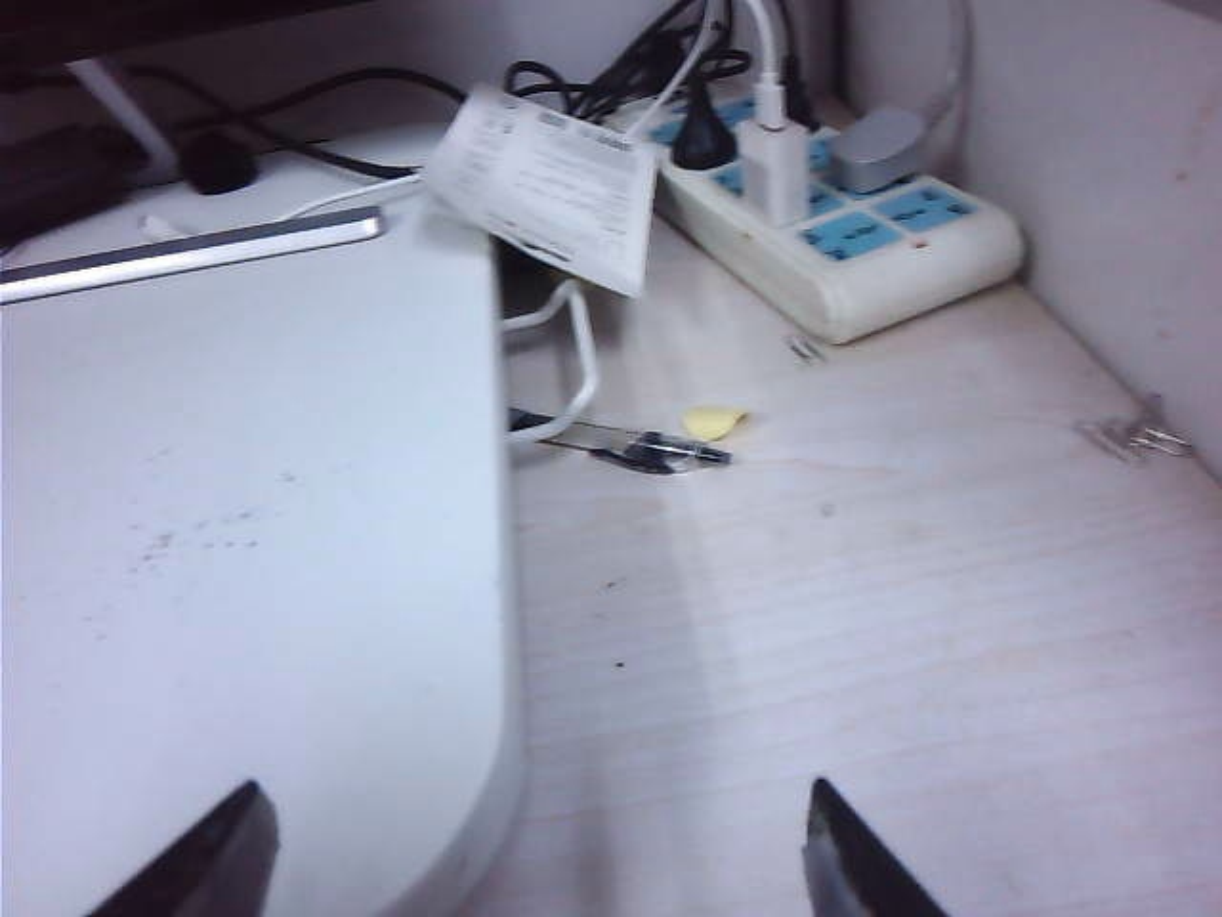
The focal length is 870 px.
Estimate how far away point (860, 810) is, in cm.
22.8
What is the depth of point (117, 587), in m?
0.24
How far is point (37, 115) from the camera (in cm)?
50.1
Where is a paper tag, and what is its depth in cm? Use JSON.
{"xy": [554, 182], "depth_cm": 41.9}
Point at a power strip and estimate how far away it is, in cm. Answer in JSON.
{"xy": [875, 258], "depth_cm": 37.0}
